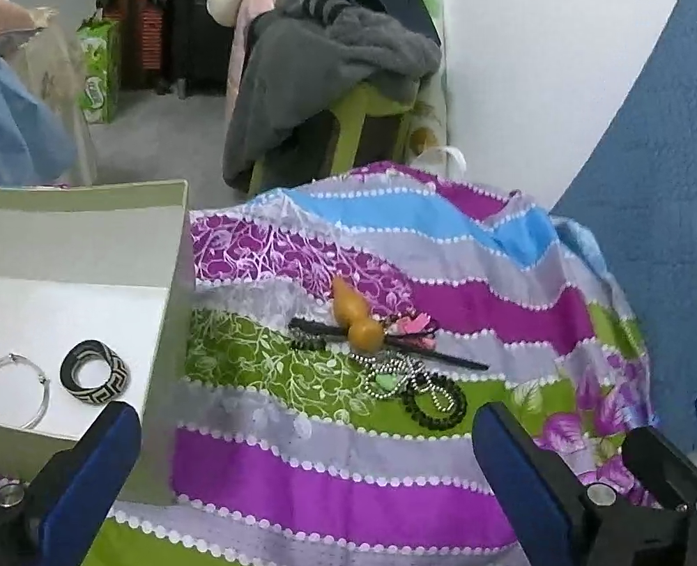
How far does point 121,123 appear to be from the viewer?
128.4cm

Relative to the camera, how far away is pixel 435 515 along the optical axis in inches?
9.95

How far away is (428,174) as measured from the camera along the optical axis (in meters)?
0.530

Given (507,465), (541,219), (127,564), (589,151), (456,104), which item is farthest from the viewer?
(456,104)

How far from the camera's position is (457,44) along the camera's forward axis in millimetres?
862

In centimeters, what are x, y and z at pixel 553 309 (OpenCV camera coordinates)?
(22.7, 2.9, 43.5)

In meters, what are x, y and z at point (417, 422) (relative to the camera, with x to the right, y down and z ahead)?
(0.053, 0.104, 0.307)

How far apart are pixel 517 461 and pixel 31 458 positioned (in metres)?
0.209

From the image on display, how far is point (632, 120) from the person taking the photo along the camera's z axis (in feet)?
1.279

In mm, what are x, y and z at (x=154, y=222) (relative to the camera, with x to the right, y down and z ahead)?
(-132, -42, 271)

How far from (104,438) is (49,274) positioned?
0.292 meters

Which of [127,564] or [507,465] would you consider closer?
[507,465]

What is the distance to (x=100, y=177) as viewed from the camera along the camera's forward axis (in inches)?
41.69

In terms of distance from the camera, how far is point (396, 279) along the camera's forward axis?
0.400 m

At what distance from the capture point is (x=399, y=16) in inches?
32.65

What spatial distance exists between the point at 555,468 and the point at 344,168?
2.591ft

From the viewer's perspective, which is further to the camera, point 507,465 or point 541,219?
point 541,219

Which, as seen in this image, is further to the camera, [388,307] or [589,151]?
[589,151]

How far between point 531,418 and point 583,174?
0.310m

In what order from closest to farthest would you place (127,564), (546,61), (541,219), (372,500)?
(127,564) < (372,500) < (541,219) < (546,61)

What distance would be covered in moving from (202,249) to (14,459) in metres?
0.236

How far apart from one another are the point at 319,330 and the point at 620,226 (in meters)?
0.356

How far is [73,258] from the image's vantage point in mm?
285
